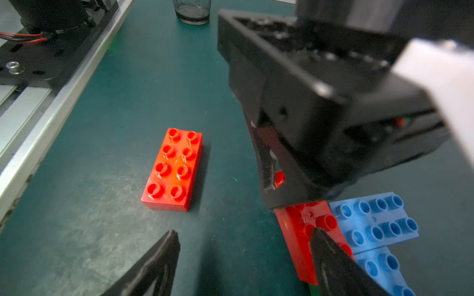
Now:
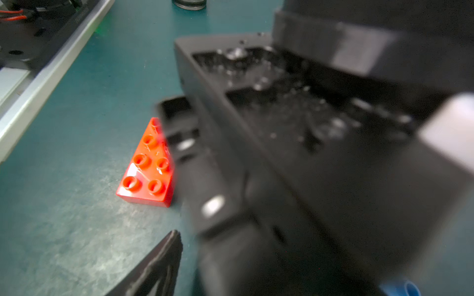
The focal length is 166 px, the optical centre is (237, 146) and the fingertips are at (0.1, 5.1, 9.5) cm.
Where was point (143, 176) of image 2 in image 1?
[164, 183]
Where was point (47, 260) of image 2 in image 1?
[80, 264]
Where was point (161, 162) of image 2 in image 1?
[180, 170]
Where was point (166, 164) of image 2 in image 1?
[185, 171]
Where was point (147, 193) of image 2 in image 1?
[169, 199]
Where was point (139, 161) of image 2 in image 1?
[160, 169]
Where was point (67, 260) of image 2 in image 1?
[98, 263]
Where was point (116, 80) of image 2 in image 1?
[131, 95]
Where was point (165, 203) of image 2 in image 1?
[185, 207]
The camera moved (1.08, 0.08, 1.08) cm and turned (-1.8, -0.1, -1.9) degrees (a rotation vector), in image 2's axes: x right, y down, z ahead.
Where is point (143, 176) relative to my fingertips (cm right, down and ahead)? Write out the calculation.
Match in image 1: (164, 183)
Lens distortion: small
Without the rotation = (164, 183) rotated by (1.8, 0.1, 1.9) degrees = (164, 175)
Shift in x = 164 − 143 = 21 px
Pixels from centre = 164 − 237 = -73 px
Depth = (focal length × move right − pixels from centre × move ahead) ÷ shift = (166 × 1.08 − (-73) × 1.08) ÷ 21 = (179.28 − (-78.84)) ÷ 21 = 258.12 ÷ 21 = 12.3 cm
Right of the camera ≈ -7.0 cm
Down from the camera ≈ 2.0 cm
Offset = (right, down, depth) − fingertips = (-7.0, 2.0, 12.3) − (0.1, 5.1, 9.5) = (-7.1, -3.1, 2.8) cm
Between the fingers? no
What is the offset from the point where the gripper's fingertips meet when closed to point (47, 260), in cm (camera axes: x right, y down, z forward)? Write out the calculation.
Match in image 1: (80, 264)
Lens distortion: small
Without the rotation = (80, 264) rotated by (1.8, 0.1, 1.9) degrees = (80, 251)
Shift in x = 80 − 47 = 33 px
Pixels from centre = 80 − 237 = -157 px
Depth = (focal length × move right − pixels from centre × move ahead) ÷ shift = (166 × 1.08 − (-157) × 1.08) ÷ 33 = (179.28 − (-169.56)) ÷ 33 = 348.84 ÷ 33 = 10.6 cm
Right of the camera ≈ -12.2 cm
Down from the camera ≈ 6.8 cm
Offset = (right, down, depth) − fingertips = (-12.2, 6.8, 10.6) − (0.1, 5.1, 9.5) = (-12.3, 1.7, 1.1) cm
Between the fingers? no
